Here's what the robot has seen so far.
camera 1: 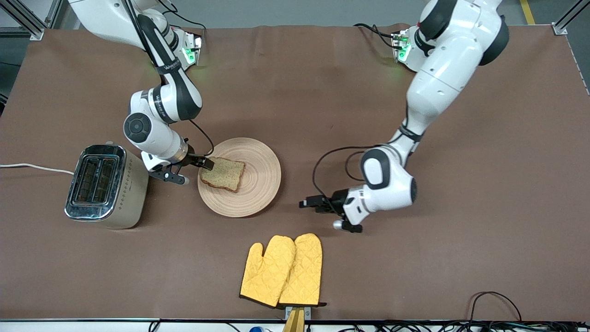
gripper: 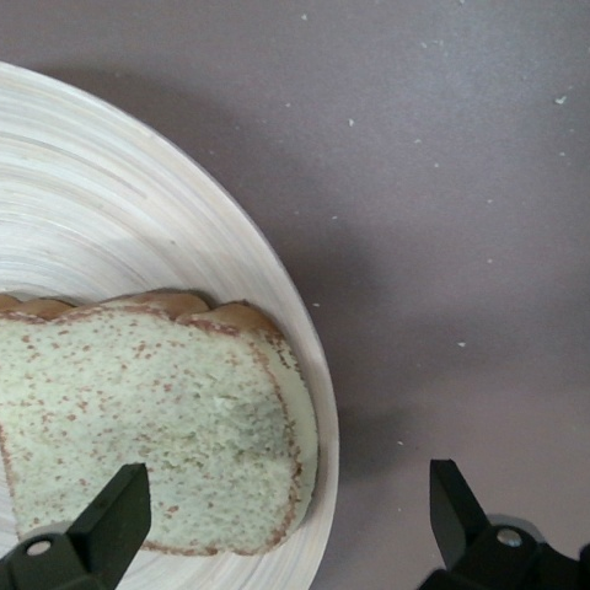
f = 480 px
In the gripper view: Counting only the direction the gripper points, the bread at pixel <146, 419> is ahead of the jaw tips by 2cm.
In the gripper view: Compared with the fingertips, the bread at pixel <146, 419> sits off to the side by 6cm left.
